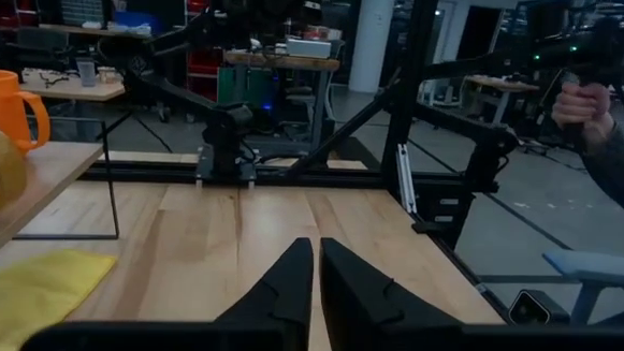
tip-to-yellow cloth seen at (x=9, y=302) offset (centimeters; positive means right and up and forward): -31.3, -17.8, 21.3
range to the orange mug seen at (x=1, y=106) from gripper tips (centimeters): 40.1
